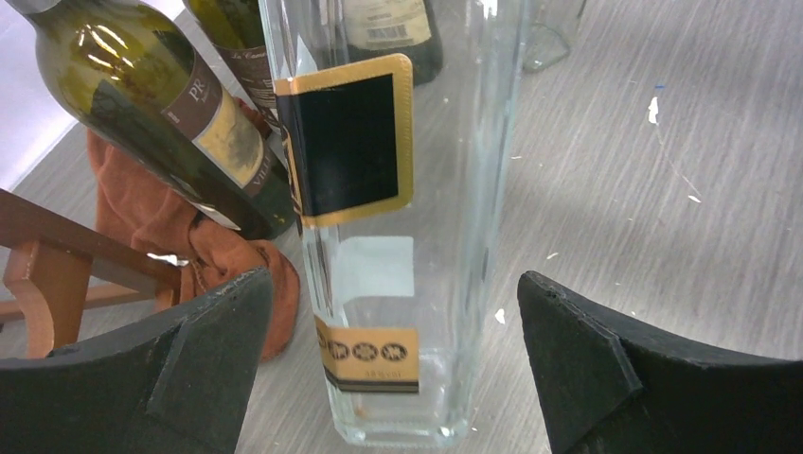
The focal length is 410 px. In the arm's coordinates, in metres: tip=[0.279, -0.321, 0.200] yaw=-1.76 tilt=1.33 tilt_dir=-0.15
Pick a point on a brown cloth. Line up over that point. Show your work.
Brown cloth: at (146, 217)
Going straight down, the gripper lands at: (394, 278)
Offset right in the image: about -0.239 m
Offset up in the image: about 0.112 m
Image right, in the arm's axes = (cos(yaw), sin(yaw)) = (cos(-1.76), sin(-1.76)) = (-0.188, -0.982)
Image up, in the arm's axes = (-sin(yaw), cos(yaw)) = (0.982, -0.188)
Move = offset right * image right + offset up * image up = -0.239 * (-0.188, -0.982) + 0.112 * (0.982, -0.188) = (0.155, 0.214) m
New position = tip + move = (0.279, -0.321) + (0.155, 0.214) = (0.434, -0.107) m
Distance to move = sqrt(0.155^2 + 0.214^2) = 0.264 m
Lined up already (within 0.02 m)? 0.264 >= 0.02, so no
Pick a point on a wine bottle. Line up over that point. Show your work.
Wine bottle: at (129, 78)
Going straight down, the gripper lands at: (394, 278)
Offset right in the image: about -0.132 m
Offset up in the image: about 0.106 m
Image right, in the arm's axes = (cos(yaw), sin(yaw)) = (cos(-1.76), sin(-1.76)) = (-0.188, -0.982)
Image up, in the arm's axes = (-sin(yaw), cos(yaw)) = (0.982, -0.188)
Move = offset right * image right + offset up * image up = -0.132 * (-0.188, -0.982) + 0.106 * (0.982, -0.188) = (0.129, 0.110) m
New position = tip + move = (0.279, -0.321) + (0.129, 0.110) = (0.408, -0.211) m
Distance to move = sqrt(0.129^2 + 0.110^2) = 0.170 m
Lined up already (within 0.02 m)? 0.170 >= 0.02, so no
